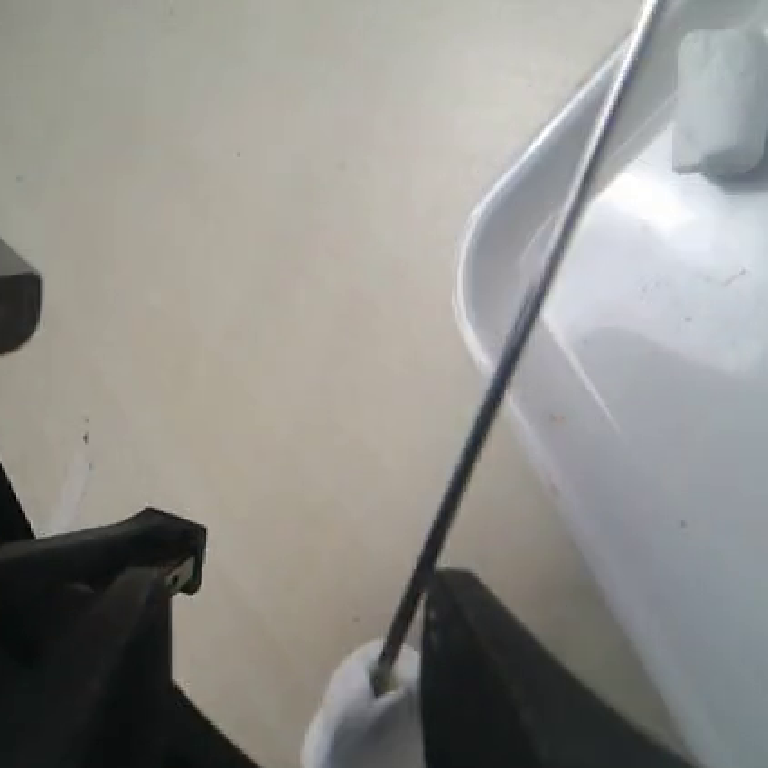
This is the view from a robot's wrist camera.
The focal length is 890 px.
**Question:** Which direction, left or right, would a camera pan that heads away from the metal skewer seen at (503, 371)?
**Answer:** Left.

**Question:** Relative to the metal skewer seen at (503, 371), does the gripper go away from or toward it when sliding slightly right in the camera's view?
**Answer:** Toward.

